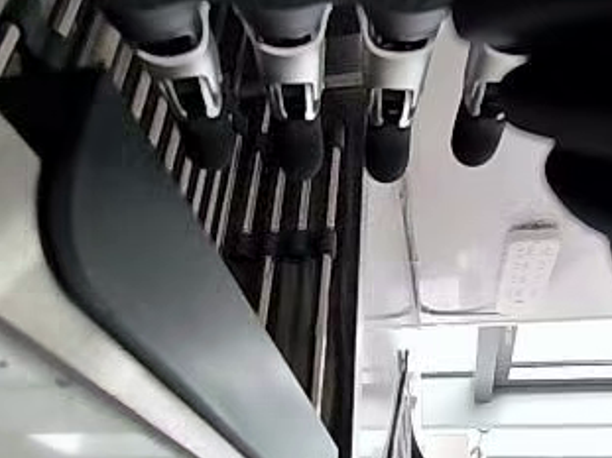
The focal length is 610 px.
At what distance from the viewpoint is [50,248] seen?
104 millimetres

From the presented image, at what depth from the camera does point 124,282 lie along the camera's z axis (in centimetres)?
12.0

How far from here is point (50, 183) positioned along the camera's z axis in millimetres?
104

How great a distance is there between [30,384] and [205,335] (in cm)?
4.5

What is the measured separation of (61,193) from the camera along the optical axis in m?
0.10

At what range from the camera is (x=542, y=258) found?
0.91m

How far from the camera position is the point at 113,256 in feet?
0.38

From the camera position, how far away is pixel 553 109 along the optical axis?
6.3cm

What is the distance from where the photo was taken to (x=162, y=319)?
0.438 ft

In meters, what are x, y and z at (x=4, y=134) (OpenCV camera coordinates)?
(-0.043, -0.013, 0.097)

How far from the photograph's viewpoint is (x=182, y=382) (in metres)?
0.14

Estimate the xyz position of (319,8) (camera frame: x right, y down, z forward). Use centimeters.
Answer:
(0.3, -4.3, 12.7)

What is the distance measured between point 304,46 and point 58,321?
0.254 ft

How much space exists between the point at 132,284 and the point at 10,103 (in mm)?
36

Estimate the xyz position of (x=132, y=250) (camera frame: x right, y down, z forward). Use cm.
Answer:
(-3.3, 0.4, 12.3)
